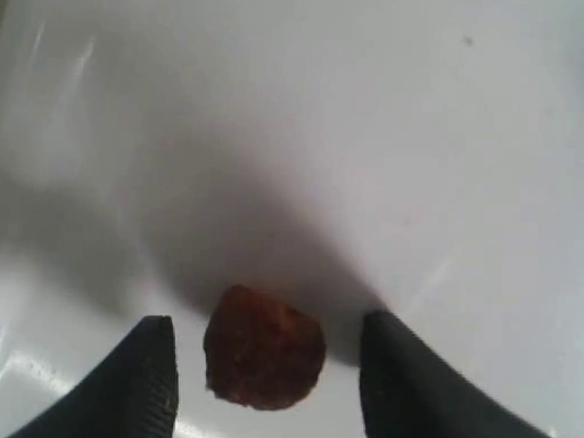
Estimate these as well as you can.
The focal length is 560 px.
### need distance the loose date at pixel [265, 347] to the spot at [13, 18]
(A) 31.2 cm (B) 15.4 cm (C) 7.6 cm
C

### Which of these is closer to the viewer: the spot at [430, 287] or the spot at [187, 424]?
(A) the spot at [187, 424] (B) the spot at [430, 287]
B

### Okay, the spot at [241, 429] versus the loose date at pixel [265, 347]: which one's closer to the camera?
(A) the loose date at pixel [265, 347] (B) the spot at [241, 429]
A

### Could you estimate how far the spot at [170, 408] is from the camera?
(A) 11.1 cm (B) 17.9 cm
A

